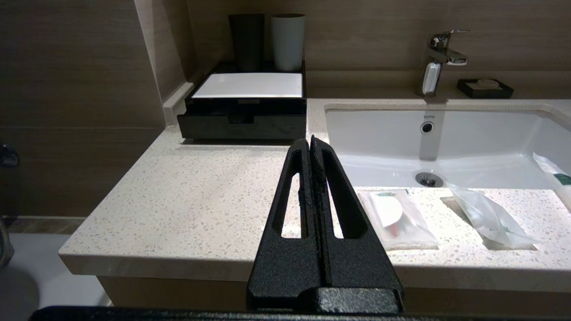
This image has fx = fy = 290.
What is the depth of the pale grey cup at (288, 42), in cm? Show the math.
Actual size ≈ 6.5 cm
Opposite edges: (272, 42), (303, 42)
Size in the image = 303 - 272 = 31 px
Depth = focal length × actual size / size in the image = 290 × 6.5 / 31 = 60.8 cm
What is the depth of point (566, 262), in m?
0.291
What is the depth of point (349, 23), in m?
0.660
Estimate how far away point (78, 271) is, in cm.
33.3
